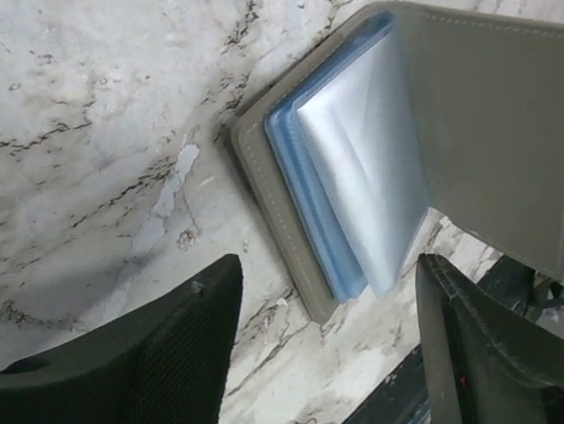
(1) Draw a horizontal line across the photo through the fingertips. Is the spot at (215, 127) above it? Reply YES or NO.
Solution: YES
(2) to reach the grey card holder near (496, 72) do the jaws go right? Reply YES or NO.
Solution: YES
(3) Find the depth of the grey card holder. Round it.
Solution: Approximately 17cm
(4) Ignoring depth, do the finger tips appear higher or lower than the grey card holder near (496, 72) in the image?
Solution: Lower
